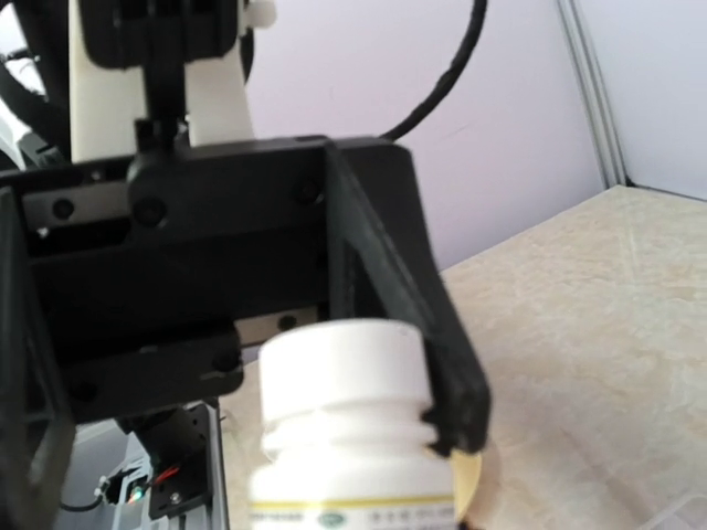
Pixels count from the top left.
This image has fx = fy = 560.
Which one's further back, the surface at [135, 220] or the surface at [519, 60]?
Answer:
The surface at [519, 60].
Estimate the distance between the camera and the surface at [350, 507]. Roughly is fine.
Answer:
72 mm.
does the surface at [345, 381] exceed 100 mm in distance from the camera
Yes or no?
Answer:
No.
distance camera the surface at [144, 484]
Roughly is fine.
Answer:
599 mm.
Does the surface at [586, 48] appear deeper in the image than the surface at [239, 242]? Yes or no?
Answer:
Yes.
